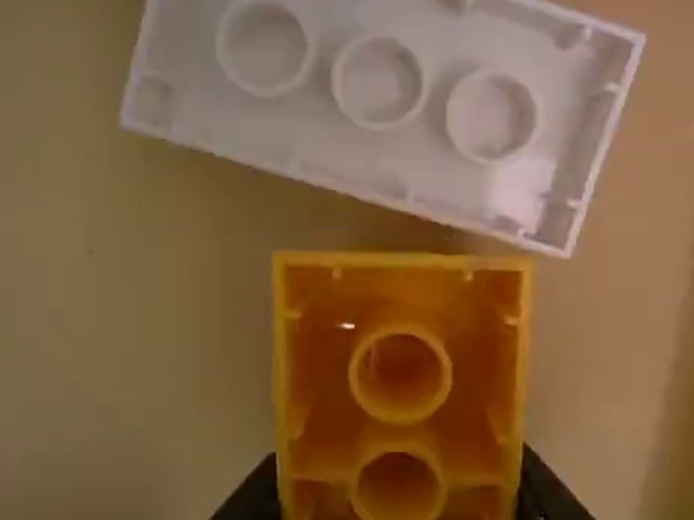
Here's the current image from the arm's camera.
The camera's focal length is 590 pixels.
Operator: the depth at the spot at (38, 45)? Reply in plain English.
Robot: Estimated at 97 mm.
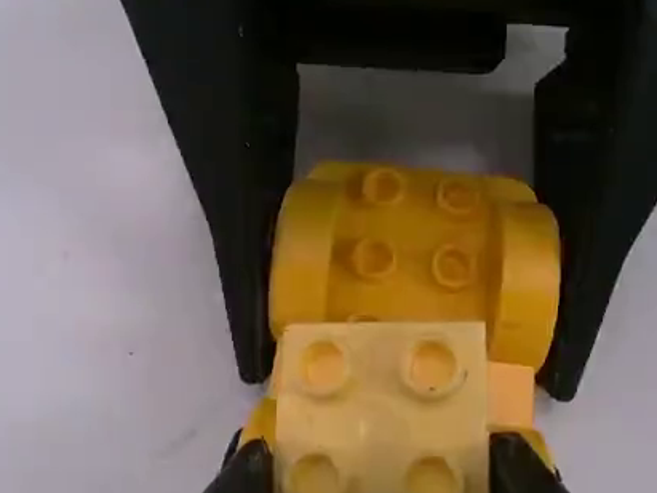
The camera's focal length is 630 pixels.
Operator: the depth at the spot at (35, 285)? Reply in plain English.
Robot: Estimated at 156 mm.
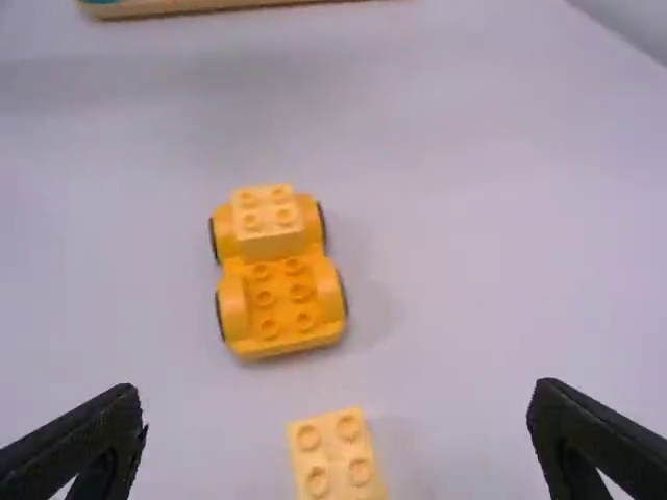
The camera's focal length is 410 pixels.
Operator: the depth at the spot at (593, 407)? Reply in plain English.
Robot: Estimated at 75 mm.
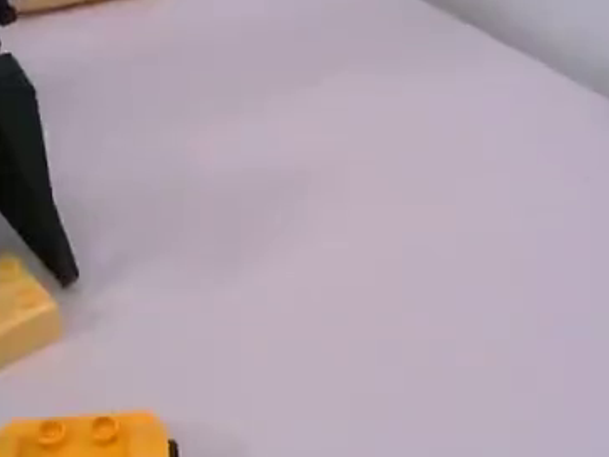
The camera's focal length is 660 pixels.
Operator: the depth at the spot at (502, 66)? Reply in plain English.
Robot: Estimated at 476 mm.
